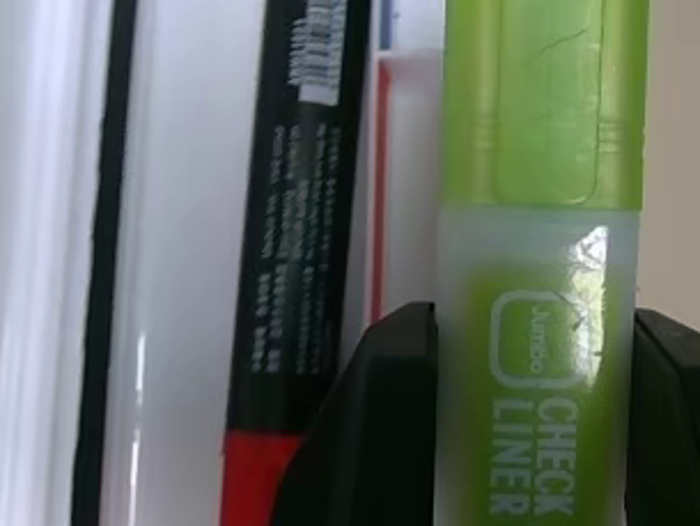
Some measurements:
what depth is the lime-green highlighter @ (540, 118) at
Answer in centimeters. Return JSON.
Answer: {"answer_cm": 10.3}
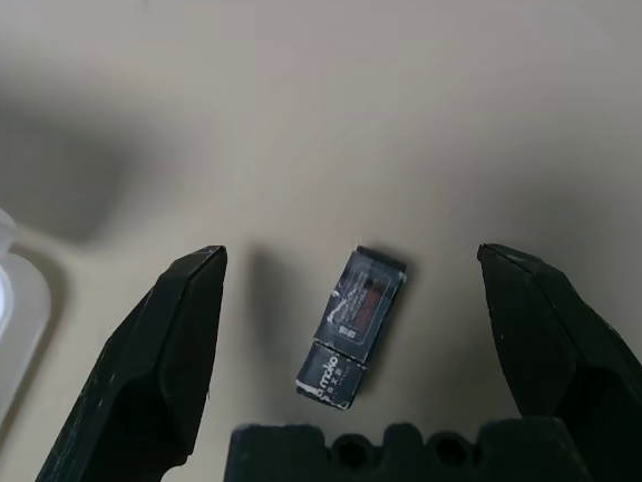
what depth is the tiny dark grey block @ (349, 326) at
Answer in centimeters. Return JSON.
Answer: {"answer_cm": 12.0}
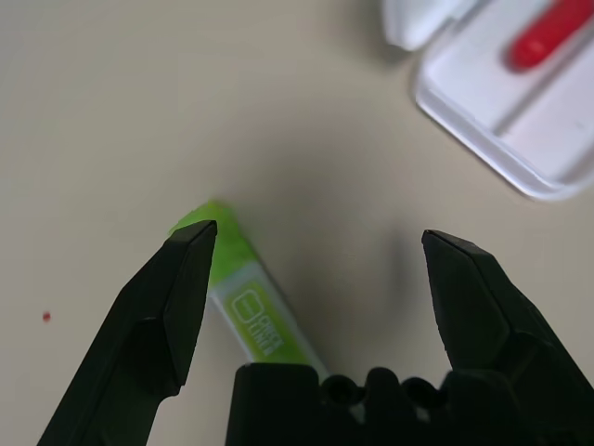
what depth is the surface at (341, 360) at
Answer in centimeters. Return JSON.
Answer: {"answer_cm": 15.8}
